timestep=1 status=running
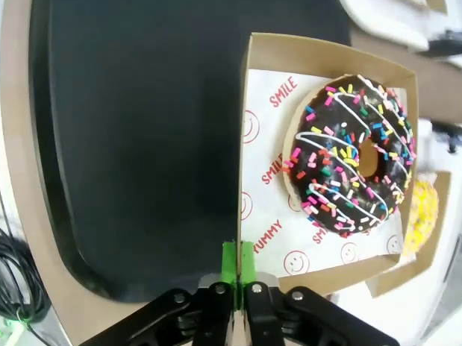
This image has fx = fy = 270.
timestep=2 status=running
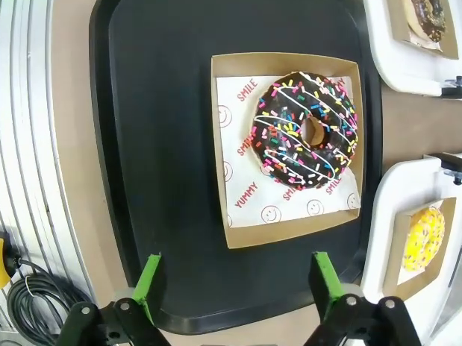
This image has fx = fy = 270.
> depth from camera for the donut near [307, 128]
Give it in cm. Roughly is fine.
Approximately 20 cm.
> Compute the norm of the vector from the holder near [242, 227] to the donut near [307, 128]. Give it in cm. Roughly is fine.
Approximately 10 cm.
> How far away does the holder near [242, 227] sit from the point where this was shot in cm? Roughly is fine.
Approximately 23 cm.
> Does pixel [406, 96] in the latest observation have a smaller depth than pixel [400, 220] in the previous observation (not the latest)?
No.
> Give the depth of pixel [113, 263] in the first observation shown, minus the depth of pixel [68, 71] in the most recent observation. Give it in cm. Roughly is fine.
4 cm.
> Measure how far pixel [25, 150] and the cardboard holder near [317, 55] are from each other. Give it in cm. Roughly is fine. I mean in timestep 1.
Approximately 22 cm.
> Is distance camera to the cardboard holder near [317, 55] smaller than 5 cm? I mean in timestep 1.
No.
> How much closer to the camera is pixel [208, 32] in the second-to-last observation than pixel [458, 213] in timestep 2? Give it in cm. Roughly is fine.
16 cm.
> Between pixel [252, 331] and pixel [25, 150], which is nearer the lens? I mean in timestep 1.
Pixel [252, 331].
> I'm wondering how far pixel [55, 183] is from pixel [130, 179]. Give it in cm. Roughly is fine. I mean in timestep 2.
Approximately 18 cm.
